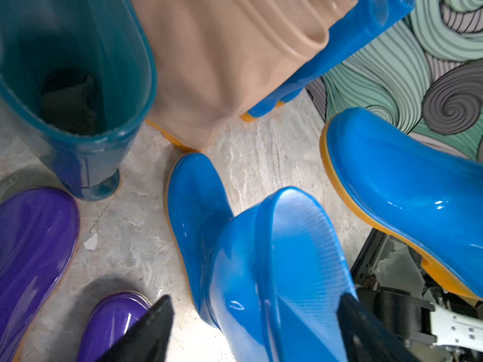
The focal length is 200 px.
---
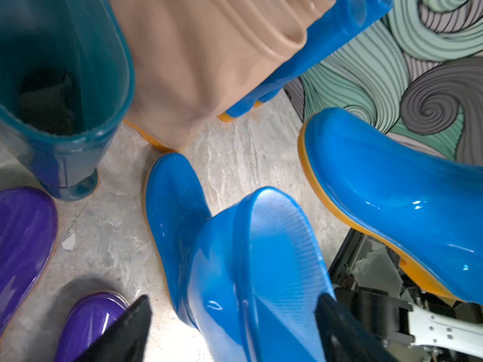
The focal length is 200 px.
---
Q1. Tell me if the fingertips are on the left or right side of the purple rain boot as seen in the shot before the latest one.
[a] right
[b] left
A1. a

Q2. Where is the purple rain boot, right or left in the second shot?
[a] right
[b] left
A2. b

